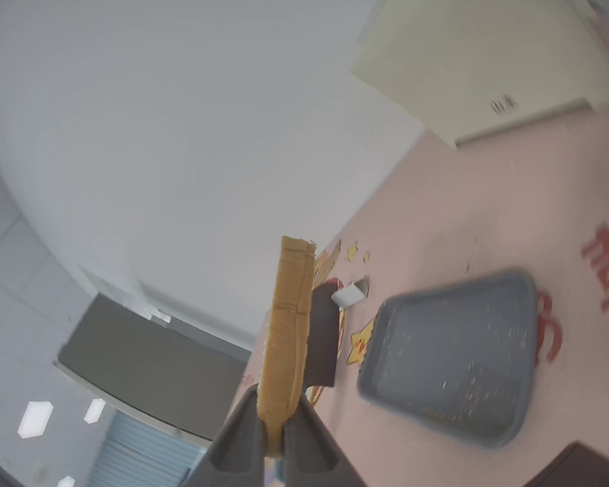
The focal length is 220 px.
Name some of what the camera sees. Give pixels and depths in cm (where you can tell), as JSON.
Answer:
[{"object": "bread", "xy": [288, 338]}, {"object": "plate", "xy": [453, 357], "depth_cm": 12.9}]

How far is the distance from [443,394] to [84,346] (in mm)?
1504

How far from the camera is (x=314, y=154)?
1.357ft

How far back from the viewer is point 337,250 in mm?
481

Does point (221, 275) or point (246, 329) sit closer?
point (221, 275)

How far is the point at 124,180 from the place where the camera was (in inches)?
20.57

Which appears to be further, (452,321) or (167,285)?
(167,285)

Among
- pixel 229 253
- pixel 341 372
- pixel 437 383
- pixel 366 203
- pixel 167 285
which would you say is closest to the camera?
pixel 437 383

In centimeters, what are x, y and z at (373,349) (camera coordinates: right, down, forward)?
(7.3, 10.6, 20.4)

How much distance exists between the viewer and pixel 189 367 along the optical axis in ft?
3.12

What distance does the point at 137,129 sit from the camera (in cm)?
39.8

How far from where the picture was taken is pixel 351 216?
1.668ft

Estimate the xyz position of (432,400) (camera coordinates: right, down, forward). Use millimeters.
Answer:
(97, 109, 121)

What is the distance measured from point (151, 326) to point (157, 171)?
946 millimetres

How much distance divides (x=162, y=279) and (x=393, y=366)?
3.747 feet

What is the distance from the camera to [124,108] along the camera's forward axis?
360 mm

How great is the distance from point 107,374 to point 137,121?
1.21 meters

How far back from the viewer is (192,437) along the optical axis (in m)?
0.74
